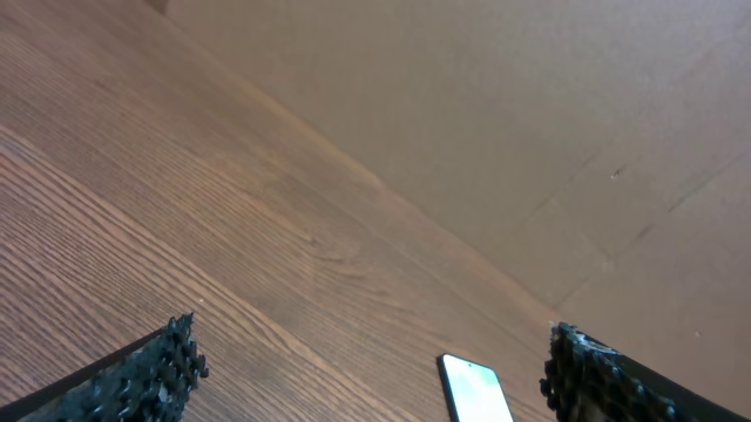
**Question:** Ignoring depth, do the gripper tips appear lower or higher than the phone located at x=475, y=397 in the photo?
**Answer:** higher

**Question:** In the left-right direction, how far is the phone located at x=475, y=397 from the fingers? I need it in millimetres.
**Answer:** right: 93

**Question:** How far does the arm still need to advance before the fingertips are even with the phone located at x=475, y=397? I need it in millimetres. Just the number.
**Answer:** 170

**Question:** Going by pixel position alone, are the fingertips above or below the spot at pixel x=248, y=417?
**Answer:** above

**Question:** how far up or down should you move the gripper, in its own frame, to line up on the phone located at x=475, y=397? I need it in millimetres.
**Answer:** down: 239

